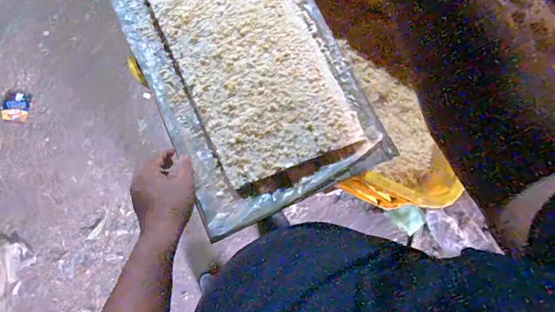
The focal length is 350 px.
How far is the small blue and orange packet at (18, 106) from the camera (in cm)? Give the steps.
Edge pixels: (0, 106), (30, 106)
True size ≈ 12.9 cm
Size in the image = 30 - 0 = 30 px
Distance from the camera = focal length · true size / size in the image = 350 · 12.9 / 30 = 150.5 cm
